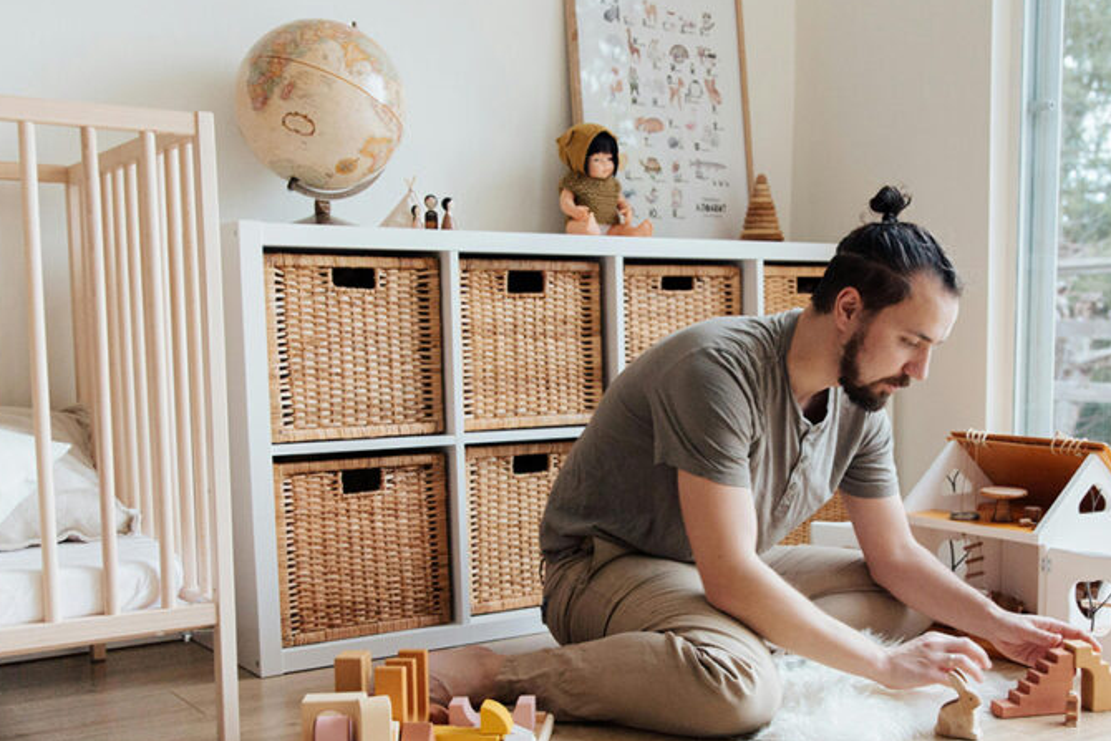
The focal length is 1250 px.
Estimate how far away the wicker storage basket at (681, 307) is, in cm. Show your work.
Endpoints: (623, 310), (741, 310)
True size ≈ 24.4 cm
Size in pixels = 741 − 623 = 118 px
Depth = focal length × true size / size in pixels = 1250 × 24.4 / 118 = 258.5 cm
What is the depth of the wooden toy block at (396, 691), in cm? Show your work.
Endpoints: (402, 661), (402, 723)
True size ≈ 8.1 cm
Size in pixels = 723 − 661 = 62 px
Depth = focal length × true size / size in pixels = 1250 × 8.1 / 62 = 163.3 cm
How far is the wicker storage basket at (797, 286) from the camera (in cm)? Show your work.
Endpoints: (763, 272), (824, 272)
True size ≈ 13.4 cm
Size in pixels = 824 − 763 = 61 px
Depth = focal length × true size / size in pixels = 1250 × 13.4 / 61 = 274.6 cm
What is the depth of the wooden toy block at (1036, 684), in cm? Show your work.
Endpoints: (991, 714), (1073, 654)
True size ≈ 14.6 cm
Size in pixels = √((1073 − 991)² + (714 − 654)²) = 102 px
Depth = focal length × true size / size in pixels = 1250 × 14.6 / 102 = 178.9 cm
